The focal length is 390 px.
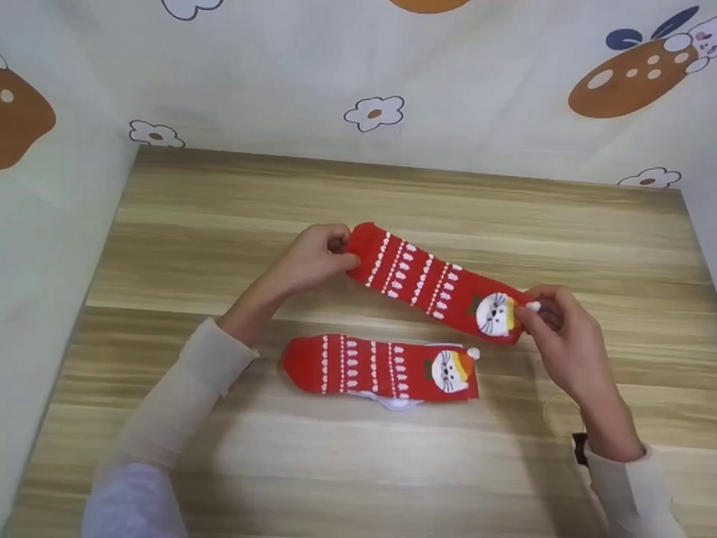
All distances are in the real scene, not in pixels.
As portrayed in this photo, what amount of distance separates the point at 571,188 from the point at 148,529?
0.770 meters

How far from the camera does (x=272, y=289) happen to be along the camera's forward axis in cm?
44.6

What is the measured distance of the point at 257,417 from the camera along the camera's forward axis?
0.525 metres

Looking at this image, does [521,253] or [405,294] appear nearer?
[405,294]

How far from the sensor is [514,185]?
70.1cm

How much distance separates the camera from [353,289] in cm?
61.9

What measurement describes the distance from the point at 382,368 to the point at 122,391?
13.63 inches

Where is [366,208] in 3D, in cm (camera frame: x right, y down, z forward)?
(1.3, -10.3, 66.8)

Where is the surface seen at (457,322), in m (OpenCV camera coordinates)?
(0.131, 0.070, 0.525)

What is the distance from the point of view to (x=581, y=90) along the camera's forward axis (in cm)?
52.4

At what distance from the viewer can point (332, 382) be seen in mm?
526

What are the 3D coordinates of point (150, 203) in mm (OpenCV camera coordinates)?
(-347, -109, 633)

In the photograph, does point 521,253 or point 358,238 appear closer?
point 358,238

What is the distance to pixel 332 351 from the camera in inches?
21.25

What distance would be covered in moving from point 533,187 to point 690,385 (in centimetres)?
38.5

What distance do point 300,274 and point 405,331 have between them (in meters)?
0.211

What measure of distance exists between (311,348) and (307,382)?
0.147 ft

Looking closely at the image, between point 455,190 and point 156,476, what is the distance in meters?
0.593

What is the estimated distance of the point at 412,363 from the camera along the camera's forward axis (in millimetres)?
550

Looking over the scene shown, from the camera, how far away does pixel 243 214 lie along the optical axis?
64.2cm
